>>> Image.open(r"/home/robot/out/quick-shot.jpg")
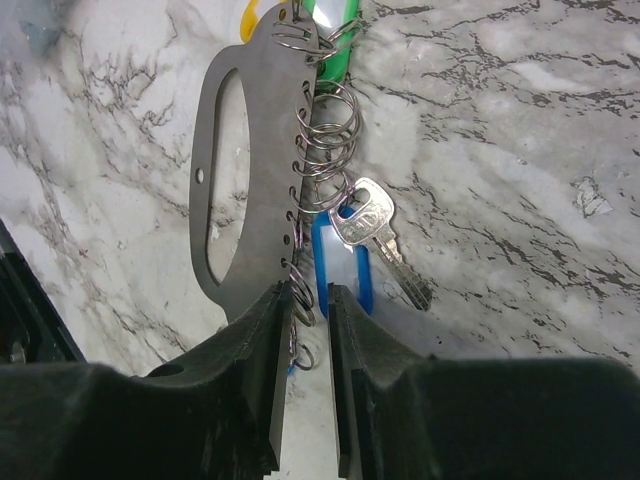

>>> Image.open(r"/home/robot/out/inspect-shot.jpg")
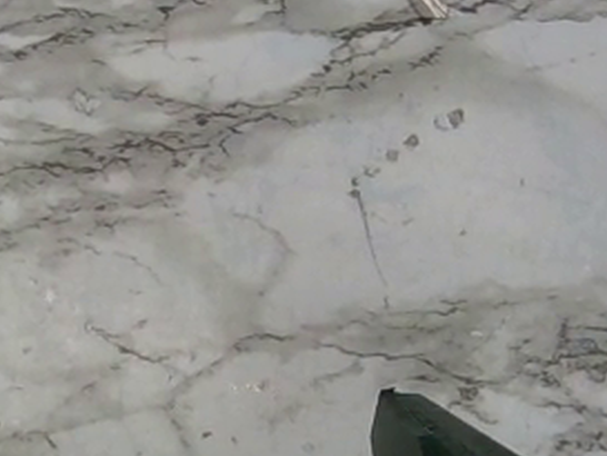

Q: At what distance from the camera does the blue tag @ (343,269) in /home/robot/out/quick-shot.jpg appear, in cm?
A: 15.5 cm.
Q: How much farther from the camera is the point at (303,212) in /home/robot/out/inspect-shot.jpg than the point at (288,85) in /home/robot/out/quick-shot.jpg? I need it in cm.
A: 13.2 cm.
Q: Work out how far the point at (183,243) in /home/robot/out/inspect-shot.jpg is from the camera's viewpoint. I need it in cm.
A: 28.6 cm.
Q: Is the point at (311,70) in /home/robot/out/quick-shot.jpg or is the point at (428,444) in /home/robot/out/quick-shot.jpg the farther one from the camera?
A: The point at (311,70) in /home/robot/out/quick-shot.jpg.
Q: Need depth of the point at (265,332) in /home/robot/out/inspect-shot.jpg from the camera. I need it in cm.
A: 27.6 cm.
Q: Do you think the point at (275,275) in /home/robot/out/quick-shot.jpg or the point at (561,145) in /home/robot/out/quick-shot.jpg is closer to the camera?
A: The point at (561,145) in /home/robot/out/quick-shot.jpg.
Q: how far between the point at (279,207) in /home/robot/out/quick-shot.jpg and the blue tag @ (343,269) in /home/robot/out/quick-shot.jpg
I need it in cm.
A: 3.8 cm.
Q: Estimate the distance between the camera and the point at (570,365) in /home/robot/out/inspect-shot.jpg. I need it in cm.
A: 26.7 cm.
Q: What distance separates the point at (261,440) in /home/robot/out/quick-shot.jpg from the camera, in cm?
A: 10.7 cm.
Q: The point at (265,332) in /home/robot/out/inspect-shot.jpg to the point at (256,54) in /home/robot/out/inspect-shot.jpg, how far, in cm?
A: 9.5 cm.
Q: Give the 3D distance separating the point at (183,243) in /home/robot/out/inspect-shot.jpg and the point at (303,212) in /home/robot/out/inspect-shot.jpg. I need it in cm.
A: 4.0 cm.
